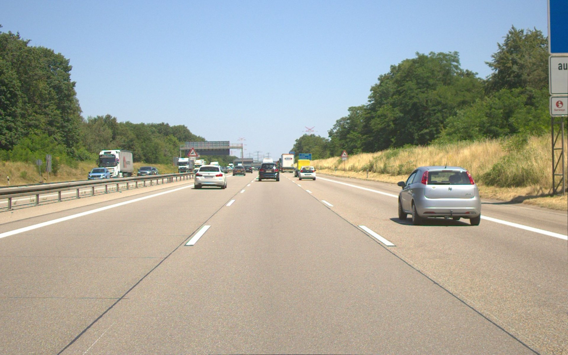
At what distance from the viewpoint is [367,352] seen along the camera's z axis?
27.1 feet

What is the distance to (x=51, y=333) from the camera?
9106mm

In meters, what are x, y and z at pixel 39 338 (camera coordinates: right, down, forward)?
(-2.11, 1.42, 8.81)

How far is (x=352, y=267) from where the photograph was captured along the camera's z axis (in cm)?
1495

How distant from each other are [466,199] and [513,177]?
26938 mm

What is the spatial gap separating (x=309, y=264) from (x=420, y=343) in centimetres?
671

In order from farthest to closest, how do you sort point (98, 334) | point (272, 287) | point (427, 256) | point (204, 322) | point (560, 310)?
point (427, 256), point (272, 287), point (560, 310), point (204, 322), point (98, 334)

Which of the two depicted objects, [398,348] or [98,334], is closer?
[398,348]

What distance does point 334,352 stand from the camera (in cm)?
820

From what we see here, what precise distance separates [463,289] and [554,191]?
3011 centimetres

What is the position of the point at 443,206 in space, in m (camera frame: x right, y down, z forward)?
(3.74, 0.74, 23.45)

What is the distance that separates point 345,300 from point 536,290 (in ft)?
8.59

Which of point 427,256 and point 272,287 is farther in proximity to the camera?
point 427,256

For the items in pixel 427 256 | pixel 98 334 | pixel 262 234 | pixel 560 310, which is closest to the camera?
pixel 98 334

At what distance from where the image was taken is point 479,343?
869cm

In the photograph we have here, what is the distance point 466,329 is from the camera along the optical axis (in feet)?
30.7

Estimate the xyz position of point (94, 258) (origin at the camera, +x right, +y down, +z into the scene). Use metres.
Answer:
(-2.95, 1.33, 15.97)

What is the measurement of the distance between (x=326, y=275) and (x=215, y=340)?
17.3ft

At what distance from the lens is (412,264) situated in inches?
605

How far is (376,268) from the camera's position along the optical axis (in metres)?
14.8

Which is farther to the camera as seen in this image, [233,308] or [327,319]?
[233,308]

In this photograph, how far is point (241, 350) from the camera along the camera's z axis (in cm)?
827

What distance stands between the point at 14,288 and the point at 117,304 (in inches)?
75.7
